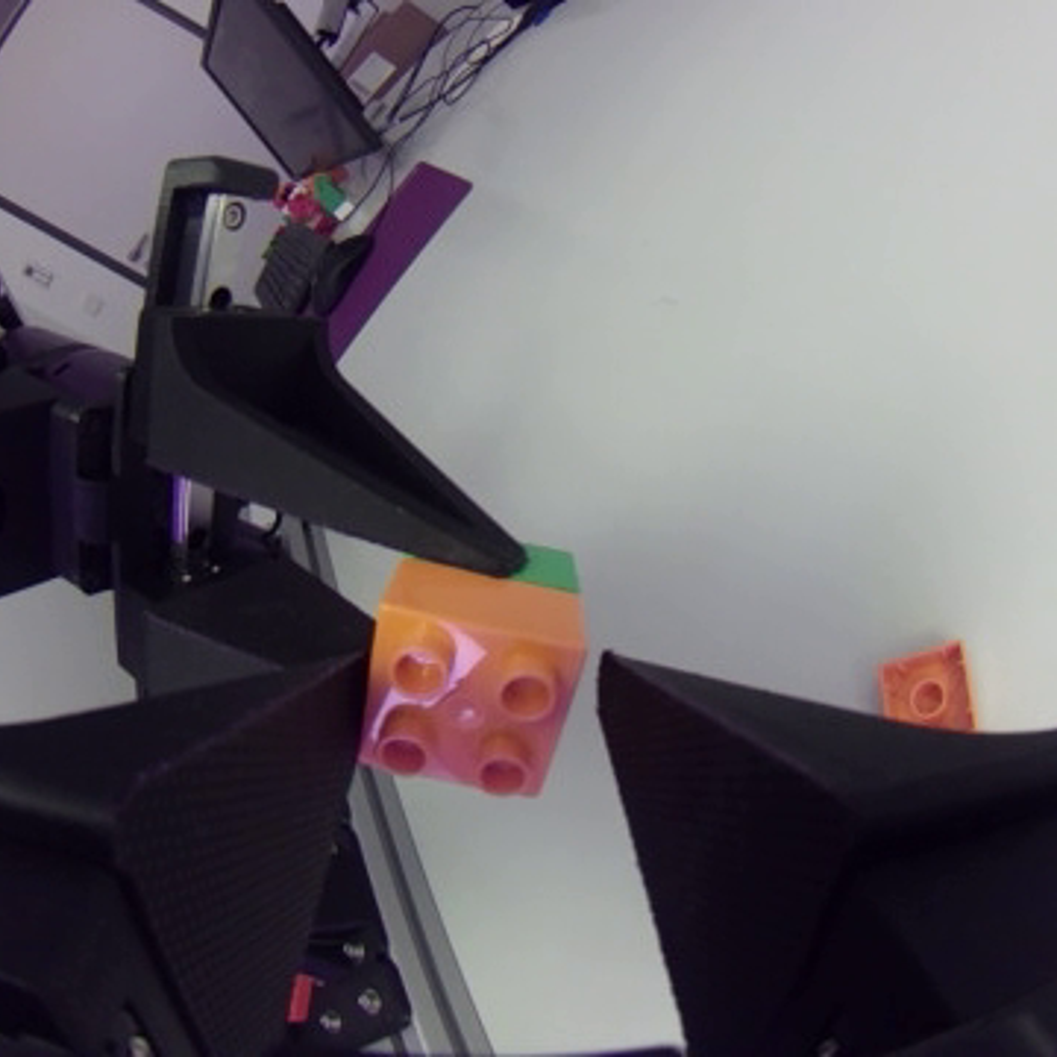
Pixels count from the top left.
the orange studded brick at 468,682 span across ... 3 cm
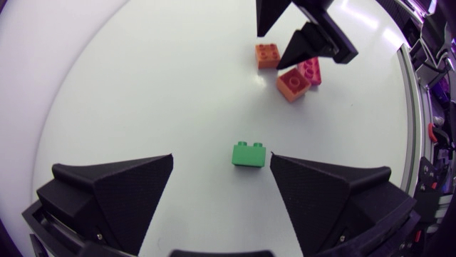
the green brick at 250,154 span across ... 2 cm
